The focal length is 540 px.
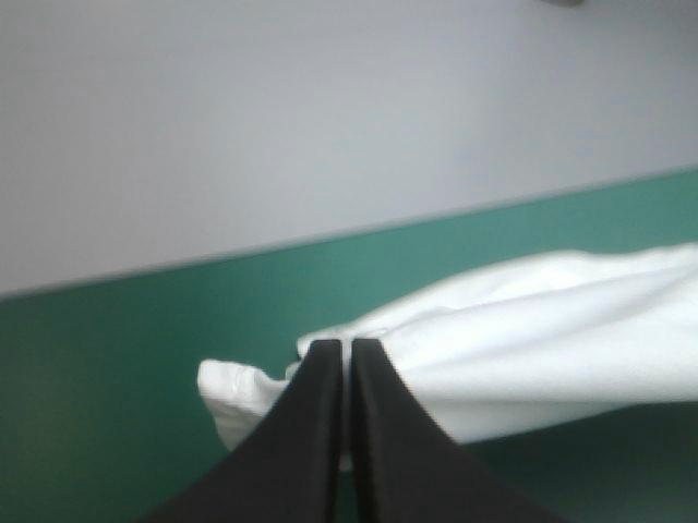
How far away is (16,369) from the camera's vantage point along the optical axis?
412 mm

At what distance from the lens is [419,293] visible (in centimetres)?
45.8

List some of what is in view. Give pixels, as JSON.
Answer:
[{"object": "T-shirt", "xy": [524, 339]}]

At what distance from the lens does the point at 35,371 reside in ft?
1.351

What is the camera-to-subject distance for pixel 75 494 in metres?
0.355

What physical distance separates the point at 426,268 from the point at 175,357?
22.3 cm

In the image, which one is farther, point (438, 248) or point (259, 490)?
point (438, 248)

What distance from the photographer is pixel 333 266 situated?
48.1 centimetres

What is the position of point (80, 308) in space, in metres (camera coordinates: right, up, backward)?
(-0.218, -0.061, -0.449)

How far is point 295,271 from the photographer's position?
477 mm

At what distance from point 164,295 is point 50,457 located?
0.141 m

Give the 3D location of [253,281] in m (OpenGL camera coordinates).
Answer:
(-0.079, -0.041, -0.469)

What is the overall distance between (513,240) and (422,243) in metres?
0.084

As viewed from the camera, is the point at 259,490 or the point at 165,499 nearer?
the point at 259,490

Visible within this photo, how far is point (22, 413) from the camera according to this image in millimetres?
390

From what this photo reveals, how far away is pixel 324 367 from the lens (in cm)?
9.9

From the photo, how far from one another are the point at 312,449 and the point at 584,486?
1.185 ft

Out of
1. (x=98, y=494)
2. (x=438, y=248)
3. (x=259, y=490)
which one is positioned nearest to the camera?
(x=259, y=490)
